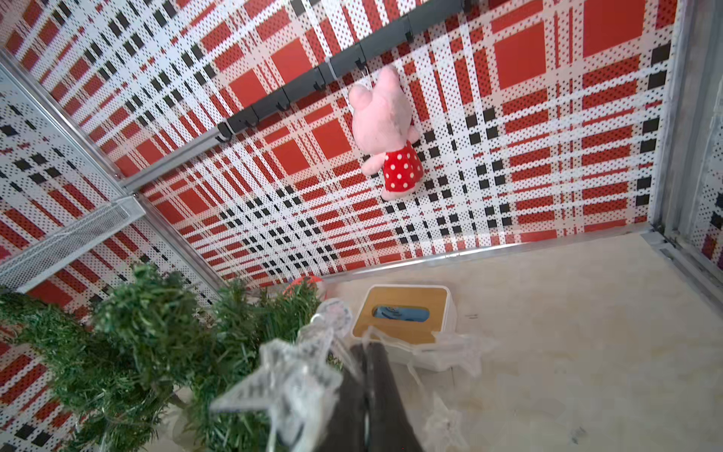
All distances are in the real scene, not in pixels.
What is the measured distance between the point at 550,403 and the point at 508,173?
37.1cm

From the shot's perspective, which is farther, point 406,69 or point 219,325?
point 406,69

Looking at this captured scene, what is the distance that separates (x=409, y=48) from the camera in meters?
0.428

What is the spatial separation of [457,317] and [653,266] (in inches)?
12.51

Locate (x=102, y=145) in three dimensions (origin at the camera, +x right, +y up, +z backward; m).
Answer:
(-0.710, 0.194, -0.684)

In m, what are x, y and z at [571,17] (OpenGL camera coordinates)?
(0.299, 0.276, -0.365)

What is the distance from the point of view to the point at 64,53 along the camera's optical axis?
55.6 centimetres

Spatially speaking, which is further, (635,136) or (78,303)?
(78,303)

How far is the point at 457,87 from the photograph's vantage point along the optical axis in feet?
1.474

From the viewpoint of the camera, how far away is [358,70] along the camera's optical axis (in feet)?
1.513

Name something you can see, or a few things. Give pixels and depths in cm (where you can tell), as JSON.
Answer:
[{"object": "string light", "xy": [280, 385]}, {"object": "tissue box", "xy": [406, 318], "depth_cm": 46.7}]

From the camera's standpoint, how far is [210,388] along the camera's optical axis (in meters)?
0.200

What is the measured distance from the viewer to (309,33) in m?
0.441

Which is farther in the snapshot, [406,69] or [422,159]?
[422,159]

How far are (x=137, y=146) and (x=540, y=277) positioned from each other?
0.987 m

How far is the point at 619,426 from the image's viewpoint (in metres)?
0.297

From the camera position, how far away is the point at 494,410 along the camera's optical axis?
0.356 metres

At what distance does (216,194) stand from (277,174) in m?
0.213
